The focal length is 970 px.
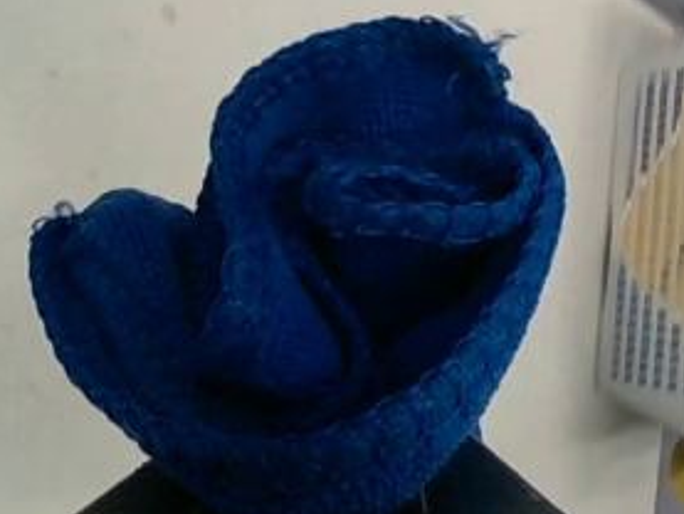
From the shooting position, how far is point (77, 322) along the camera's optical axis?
97 mm

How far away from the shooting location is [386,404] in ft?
0.29

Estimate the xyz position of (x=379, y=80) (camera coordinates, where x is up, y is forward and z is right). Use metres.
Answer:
(0.018, 0.099, 0.004)

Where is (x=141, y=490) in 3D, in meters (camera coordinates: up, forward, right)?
(-0.022, 0.094, -0.019)

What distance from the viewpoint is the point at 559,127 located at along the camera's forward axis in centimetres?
72.5

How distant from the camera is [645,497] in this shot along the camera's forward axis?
89.0cm

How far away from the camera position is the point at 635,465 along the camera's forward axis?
0.87 m

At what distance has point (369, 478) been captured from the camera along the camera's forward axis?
89mm

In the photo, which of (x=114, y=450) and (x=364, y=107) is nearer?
(x=364, y=107)

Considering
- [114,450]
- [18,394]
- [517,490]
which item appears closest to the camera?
[517,490]

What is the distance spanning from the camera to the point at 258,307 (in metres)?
0.09

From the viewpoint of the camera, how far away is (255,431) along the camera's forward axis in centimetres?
8.9

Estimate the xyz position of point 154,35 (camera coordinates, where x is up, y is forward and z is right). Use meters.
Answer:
(0.100, 0.435, -0.085)

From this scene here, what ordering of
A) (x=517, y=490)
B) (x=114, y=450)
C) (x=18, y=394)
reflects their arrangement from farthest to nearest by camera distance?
(x=114, y=450) > (x=18, y=394) > (x=517, y=490)

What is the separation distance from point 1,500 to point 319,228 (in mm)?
344

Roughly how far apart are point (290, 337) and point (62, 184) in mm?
338

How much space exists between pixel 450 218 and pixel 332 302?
1.4cm

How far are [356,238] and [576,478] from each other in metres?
0.73

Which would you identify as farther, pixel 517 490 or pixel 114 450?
pixel 114 450

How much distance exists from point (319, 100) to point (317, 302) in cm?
2.1

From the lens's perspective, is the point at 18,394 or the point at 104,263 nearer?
the point at 104,263

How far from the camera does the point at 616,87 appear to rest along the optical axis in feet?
2.62
